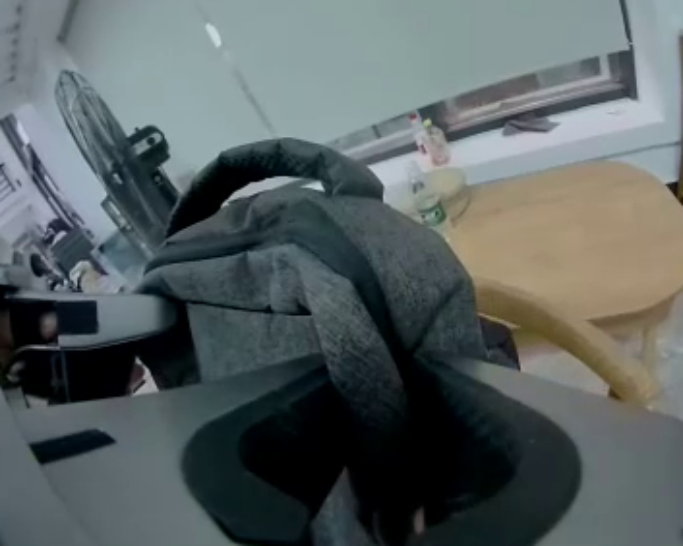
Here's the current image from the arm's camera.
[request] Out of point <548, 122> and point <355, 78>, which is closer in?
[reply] Point <548, 122>, it seems.
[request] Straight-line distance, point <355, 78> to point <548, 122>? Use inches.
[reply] The distance is about 38.6 inches.
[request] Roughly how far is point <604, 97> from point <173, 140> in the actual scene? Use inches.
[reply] Best guess: 116.2 inches.
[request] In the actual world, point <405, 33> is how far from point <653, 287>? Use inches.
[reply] roughly 51.3 inches
